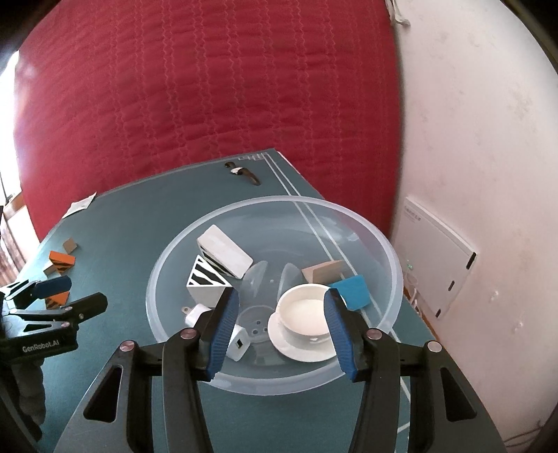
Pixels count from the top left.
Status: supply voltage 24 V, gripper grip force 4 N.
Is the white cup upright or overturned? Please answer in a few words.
It is upright.
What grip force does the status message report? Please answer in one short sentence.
The reported grip force is 4 N.
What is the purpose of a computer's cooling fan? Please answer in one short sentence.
It moves air to carry heat away from the computer's components.
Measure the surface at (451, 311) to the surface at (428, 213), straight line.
about 38.6 cm
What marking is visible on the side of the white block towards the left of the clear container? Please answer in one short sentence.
It is marked with black and white diagonal stripes.
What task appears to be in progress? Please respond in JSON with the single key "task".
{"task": "handling objects in a clear bowl with a gripper"}
